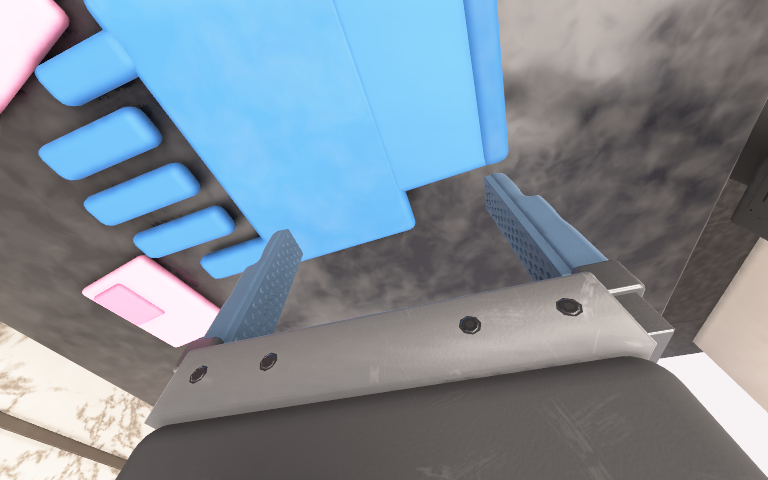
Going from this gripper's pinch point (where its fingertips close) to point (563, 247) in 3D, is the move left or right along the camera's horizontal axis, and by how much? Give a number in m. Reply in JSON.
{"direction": "right", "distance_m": 0.057}

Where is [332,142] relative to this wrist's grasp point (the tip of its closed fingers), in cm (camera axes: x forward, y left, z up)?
(15.6, 6.0, 9.9)

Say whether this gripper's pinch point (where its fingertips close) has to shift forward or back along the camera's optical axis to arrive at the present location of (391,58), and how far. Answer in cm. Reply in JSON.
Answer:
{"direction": "forward", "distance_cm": 11.0}

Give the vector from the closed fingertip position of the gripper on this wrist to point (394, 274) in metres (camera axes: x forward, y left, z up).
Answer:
(0.308, -0.017, -0.071)

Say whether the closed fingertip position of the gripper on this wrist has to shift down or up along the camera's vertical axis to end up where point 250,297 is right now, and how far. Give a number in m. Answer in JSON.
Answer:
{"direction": "down", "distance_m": 0.037}

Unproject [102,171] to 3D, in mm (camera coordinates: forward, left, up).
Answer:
(349, 363, 88)

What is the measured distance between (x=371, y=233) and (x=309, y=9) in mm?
248

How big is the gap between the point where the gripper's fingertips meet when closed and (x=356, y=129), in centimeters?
18.8

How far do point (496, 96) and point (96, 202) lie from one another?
0.50m

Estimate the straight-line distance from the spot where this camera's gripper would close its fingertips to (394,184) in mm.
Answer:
197

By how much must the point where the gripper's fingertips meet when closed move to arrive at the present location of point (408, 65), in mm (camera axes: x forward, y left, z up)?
(113, -24, 160)

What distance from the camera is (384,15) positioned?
24.5 cm

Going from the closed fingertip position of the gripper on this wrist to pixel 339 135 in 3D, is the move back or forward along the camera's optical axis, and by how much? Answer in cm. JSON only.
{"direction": "forward", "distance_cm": 15.1}

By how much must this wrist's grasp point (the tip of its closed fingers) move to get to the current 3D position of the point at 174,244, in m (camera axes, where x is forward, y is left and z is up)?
(0.232, 0.300, -0.019)

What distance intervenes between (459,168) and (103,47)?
374mm

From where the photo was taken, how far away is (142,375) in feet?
2.11

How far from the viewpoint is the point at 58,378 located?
0.87 meters

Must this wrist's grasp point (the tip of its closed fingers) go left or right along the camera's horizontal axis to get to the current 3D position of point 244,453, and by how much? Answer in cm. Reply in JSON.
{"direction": "left", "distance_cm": 2.7}

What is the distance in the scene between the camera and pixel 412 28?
0.821 ft

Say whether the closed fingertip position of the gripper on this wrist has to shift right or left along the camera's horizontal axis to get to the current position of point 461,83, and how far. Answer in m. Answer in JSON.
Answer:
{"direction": "right", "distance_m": 0.079}
